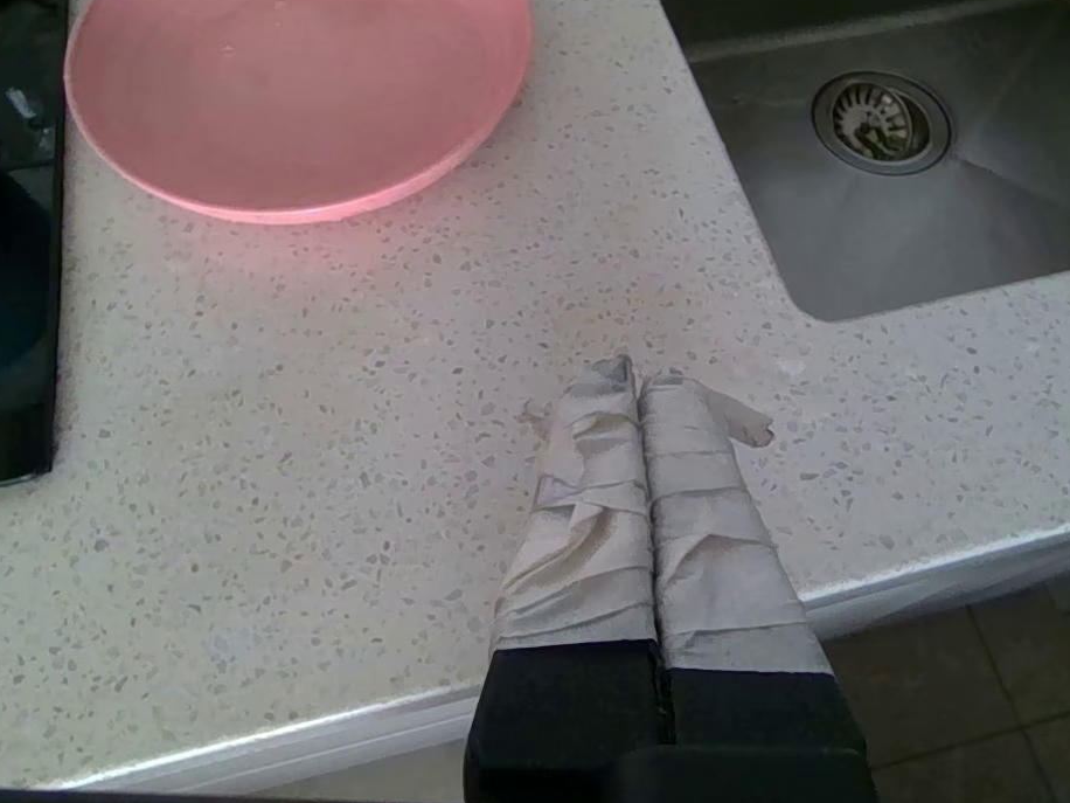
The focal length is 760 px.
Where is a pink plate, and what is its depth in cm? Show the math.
Location: (280, 106)
Edges: (70, 107), (507, 107)
Apparent size = 507 − 70 = 437 px
True size ≈ 17.7 cm
Depth = focal length × true size ÷ apparent size = 760 × 17.7 ÷ 437 = 30.8 cm
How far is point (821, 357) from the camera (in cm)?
30.2
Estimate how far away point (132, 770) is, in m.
0.234
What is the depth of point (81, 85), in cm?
31.4
